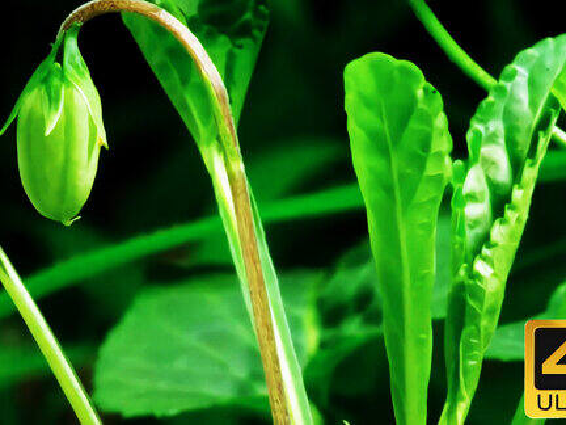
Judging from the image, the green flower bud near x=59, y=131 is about 11 mm long.
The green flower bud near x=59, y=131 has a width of 6 mm.
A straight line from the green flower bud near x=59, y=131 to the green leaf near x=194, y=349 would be 49 mm long.
